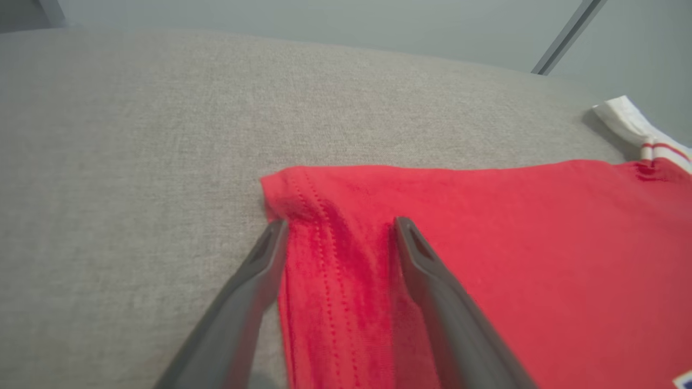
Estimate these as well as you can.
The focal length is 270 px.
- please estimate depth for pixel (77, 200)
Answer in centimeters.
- About 9.4 cm from the camera.
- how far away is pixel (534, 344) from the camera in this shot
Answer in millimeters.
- Approximately 93 mm.
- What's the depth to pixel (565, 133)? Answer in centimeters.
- About 20.1 cm from the camera.
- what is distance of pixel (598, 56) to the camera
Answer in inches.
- About 24.8 in from the camera.
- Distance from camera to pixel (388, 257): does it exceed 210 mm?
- no
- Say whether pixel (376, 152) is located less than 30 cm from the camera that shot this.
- yes
